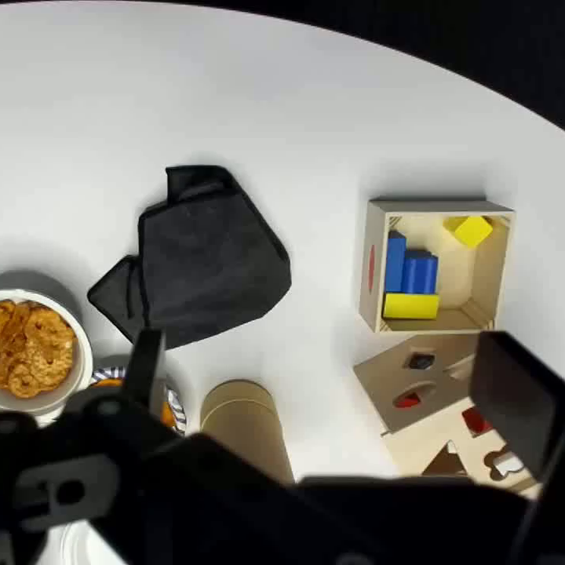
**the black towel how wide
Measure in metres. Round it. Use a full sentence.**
Edge to edge, the black towel spans 0.21 m.

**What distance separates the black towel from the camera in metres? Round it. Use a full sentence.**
In camera coordinates, the black towel has a depth of 0.61 m.

